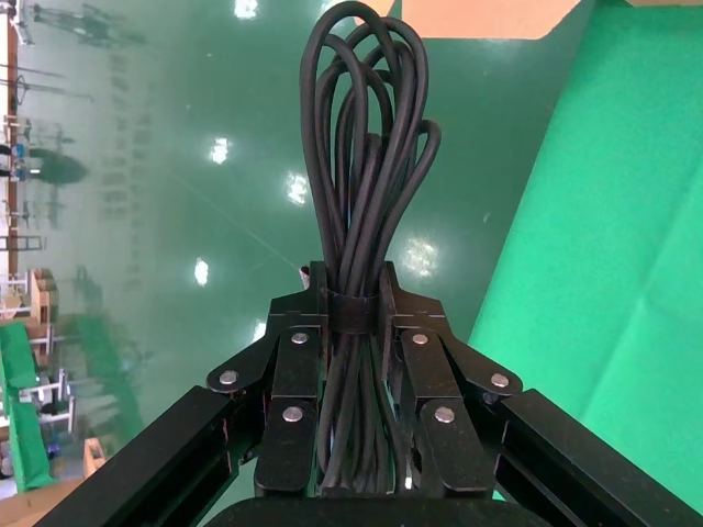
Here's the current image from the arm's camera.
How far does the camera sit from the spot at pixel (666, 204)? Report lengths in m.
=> about 0.341 m
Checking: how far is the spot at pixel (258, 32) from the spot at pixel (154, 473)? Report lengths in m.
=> about 0.711 m
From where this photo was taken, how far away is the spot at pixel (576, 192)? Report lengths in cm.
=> about 38.4 cm
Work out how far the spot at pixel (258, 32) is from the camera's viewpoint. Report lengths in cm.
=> about 67.9 cm
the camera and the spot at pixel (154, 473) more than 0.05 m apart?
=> yep
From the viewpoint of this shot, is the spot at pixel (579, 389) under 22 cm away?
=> nope
